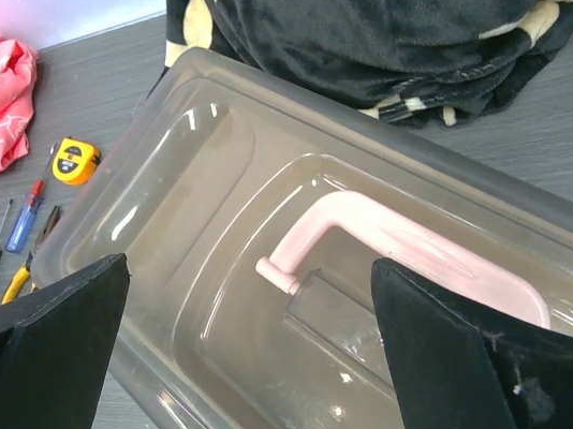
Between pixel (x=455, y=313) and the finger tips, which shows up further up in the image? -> the finger tips
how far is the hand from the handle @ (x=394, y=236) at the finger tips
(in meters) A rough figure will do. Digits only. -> 0.07
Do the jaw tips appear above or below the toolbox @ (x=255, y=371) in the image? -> above
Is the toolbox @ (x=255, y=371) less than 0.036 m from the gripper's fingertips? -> no
